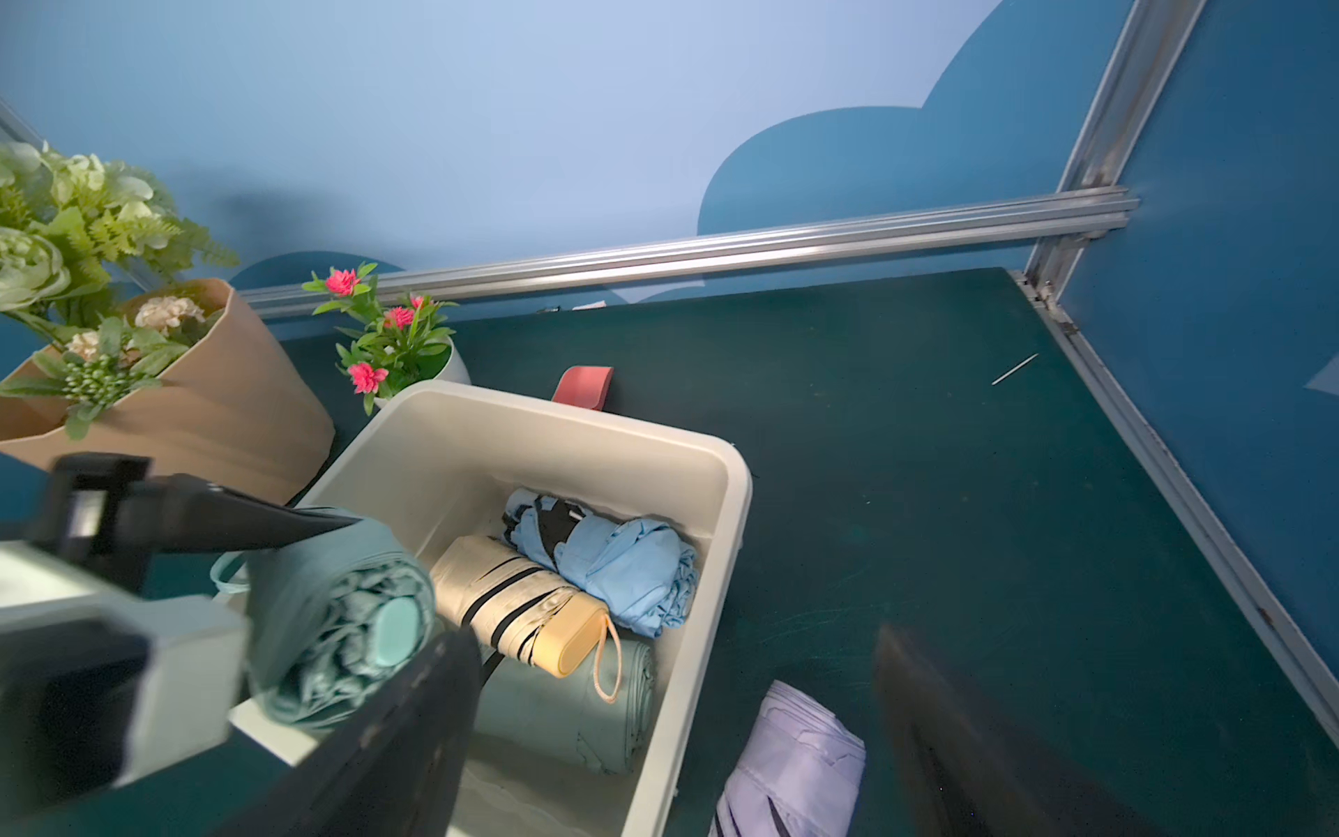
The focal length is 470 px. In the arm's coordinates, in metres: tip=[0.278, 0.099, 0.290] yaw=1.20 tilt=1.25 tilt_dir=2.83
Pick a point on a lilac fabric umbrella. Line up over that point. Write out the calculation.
Lilac fabric umbrella: at (792, 786)
Going straight down, the gripper lands at: (752, 819)
Error right in the image: about 0.025 m
Error up in the image: about 0.014 m
Image right, in the arm's axes = (cos(yaw), sin(yaw)) = (cos(1.20), sin(1.20)) = (0.362, 0.932)
Image up, in the arm's axes = (-sin(yaw), cos(yaw)) = (-0.932, 0.362)
Move = error right * image right + error up * image up = 0.025 * (0.362, 0.932) + 0.014 * (-0.932, 0.362) = (-0.004, 0.028) m
Goal = tip + move = (0.278, 0.099) + (-0.004, 0.028) = (0.274, 0.127) m
Distance to move = sqrt((-0.004)^2 + 0.028^2) = 0.028 m
Lined up before moving (within 0.02 m)? 0.028 >= 0.02, so no
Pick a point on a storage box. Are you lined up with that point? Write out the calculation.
Storage box: at (457, 443)
Going straight down, the gripper lands at: (752, 819)
Error right in the image: about -0.223 m
Error up in the image: about 0.229 m
Image right, in the arm's axes = (cos(yaw), sin(yaw)) = (cos(1.20), sin(1.20)) = (0.362, 0.932)
Image up, in the arm's axes = (-sin(yaw), cos(yaw)) = (-0.932, 0.362)
Move = error right * image right + error up * image up = -0.223 * (0.362, 0.932) + 0.229 * (-0.932, 0.362) = (-0.294, -0.125) m
Goal = tip + move = (0.278, 0.099) + (-0.294, -0.125) = (-0.016, -0.026) m
Distance to move = sqrt((-0.294)^2 + (-0.125)^2) = 0.319 m
Lined up (within 0.02 m)? 0.319 >= 0.02, so no
